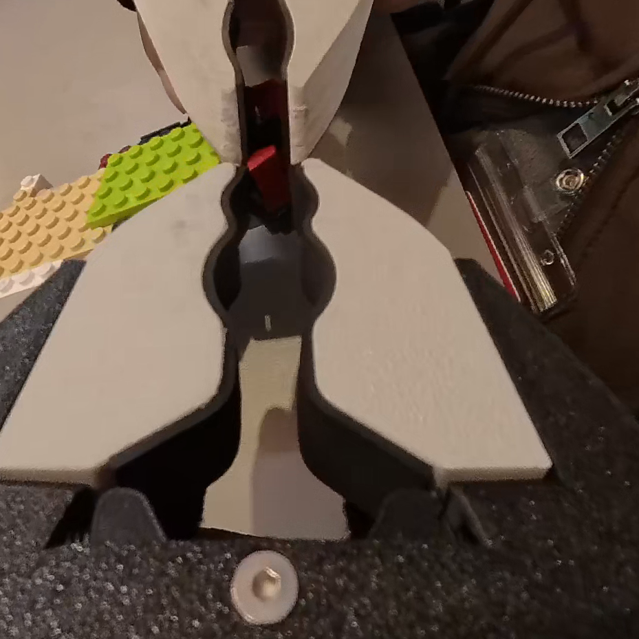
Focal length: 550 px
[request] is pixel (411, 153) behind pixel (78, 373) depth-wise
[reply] Yes
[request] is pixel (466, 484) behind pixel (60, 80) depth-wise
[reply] No
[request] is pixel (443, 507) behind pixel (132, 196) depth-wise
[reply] No
